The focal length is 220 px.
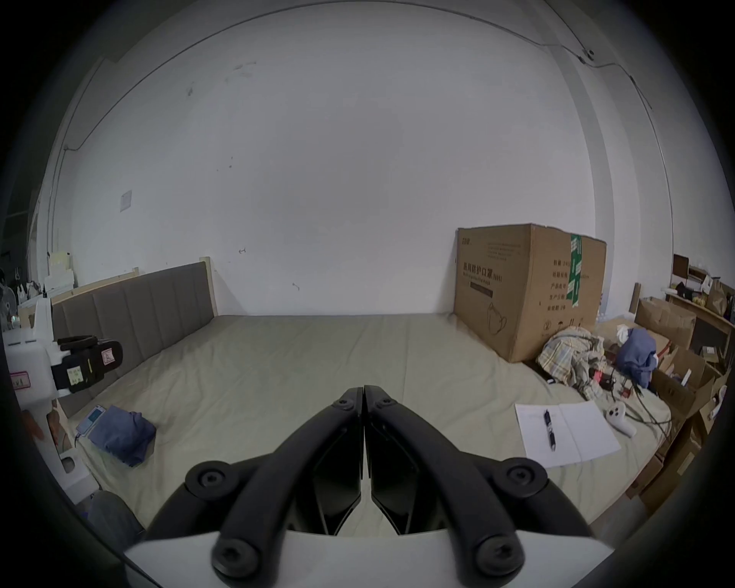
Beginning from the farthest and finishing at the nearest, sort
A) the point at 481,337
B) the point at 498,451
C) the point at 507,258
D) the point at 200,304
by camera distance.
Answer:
the point at 200,304 → the point at 481,337 → the point at 507,258 → the point at 498,451

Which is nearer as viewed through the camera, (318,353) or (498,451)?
(498,451)

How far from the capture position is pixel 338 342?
0.876m

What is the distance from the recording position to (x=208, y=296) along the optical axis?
3.680ft

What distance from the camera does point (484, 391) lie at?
52.5 cm

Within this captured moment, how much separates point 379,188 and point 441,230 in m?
0.414

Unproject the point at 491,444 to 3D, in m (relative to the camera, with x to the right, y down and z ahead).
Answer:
(0.268, 0.325, 0.347)

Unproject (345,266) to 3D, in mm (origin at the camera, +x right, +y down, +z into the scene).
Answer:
(-121, -153, 1177)

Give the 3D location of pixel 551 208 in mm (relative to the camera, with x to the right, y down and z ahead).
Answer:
(1229, -573, 1034)

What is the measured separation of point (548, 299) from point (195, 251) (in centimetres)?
187.5

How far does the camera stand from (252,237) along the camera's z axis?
3.692 feet

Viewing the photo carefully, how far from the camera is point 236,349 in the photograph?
0.775 meters

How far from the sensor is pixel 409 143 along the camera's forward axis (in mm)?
1001

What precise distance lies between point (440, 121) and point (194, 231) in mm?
1672

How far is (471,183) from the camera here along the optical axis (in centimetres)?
104.9

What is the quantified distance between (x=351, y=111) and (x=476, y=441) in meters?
1.513

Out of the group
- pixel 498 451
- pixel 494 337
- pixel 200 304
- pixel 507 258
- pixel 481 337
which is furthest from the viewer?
pixel 200 304

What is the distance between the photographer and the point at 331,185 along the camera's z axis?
106.8 centimetres

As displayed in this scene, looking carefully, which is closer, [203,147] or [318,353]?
[318,353]

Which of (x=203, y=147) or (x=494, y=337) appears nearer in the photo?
(x=494, y=337)

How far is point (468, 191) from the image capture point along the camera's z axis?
106.3 cm

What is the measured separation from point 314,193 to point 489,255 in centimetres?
92.4

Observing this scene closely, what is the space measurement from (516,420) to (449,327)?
0.632m
